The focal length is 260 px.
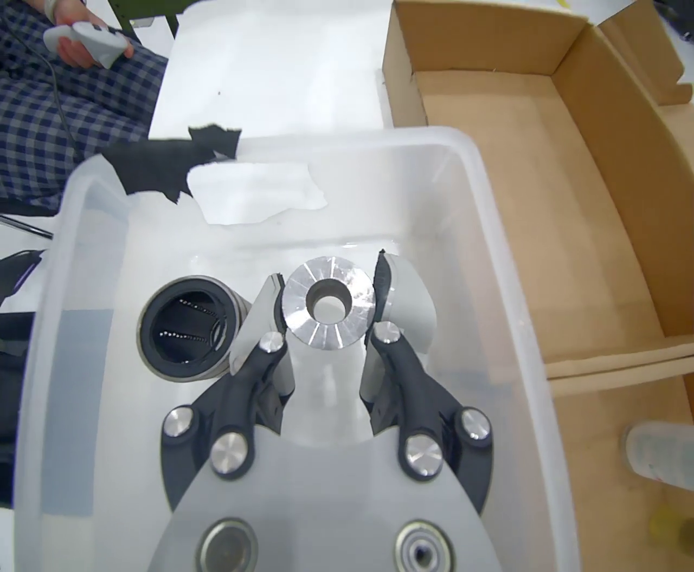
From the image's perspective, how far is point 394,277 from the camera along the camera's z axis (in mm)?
106

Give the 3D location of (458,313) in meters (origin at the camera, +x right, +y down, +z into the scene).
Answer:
(0.067, 0.020, 0.136)

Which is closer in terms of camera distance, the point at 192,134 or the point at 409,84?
the point at 192,134

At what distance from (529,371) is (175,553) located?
0.113 m

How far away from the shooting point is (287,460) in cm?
5.7

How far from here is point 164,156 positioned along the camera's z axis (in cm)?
12.0

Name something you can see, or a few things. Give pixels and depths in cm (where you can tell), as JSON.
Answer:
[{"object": "metal sleeve", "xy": [185, 330], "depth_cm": 13.7}, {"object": "clear plastic bin", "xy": [444, 209]}]

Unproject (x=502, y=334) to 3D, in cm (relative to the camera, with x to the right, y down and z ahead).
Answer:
(6.9, 2.3, 10.2)

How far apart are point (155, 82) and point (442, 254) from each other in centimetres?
51.3

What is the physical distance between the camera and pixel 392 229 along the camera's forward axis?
0.663ft

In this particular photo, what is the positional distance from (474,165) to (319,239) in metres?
0.123

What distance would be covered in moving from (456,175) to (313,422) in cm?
17.3

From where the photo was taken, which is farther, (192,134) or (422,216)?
(422,216)

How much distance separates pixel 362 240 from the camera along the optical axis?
0.210 metres

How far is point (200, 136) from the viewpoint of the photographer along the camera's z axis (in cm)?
11.6

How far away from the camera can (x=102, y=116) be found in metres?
0.360

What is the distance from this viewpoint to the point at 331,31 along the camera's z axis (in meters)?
0.304

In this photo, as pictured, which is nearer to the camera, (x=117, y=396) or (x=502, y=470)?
(x=502, y=470)
